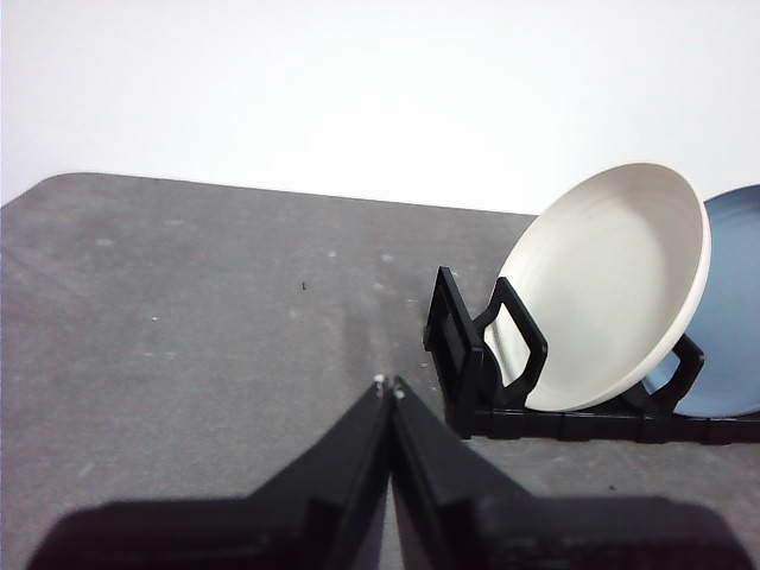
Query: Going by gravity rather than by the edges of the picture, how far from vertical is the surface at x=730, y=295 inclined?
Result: Approx. 30 degrees.
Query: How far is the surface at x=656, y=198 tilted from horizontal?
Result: Approx. 84 degrees.
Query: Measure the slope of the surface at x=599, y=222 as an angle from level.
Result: Approx. 69 degrees.
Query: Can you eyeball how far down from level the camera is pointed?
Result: Approx. 28 degrees.
